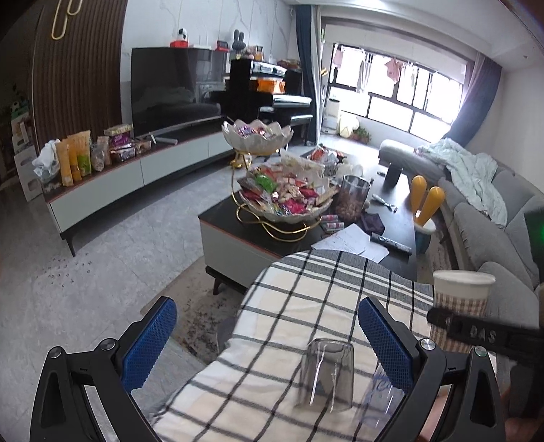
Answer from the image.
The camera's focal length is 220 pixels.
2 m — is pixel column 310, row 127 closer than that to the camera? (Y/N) N
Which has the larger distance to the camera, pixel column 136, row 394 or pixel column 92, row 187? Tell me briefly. Looks like pixel column 92, row 187.
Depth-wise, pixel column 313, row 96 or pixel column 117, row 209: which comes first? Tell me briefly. It's pixel column 117, row 209.
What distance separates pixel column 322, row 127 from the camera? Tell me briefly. Depth: 4.23 m.
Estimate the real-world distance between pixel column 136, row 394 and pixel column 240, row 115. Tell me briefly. I get 2.42 m.
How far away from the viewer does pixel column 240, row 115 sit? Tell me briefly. Roughly 2.16 m.
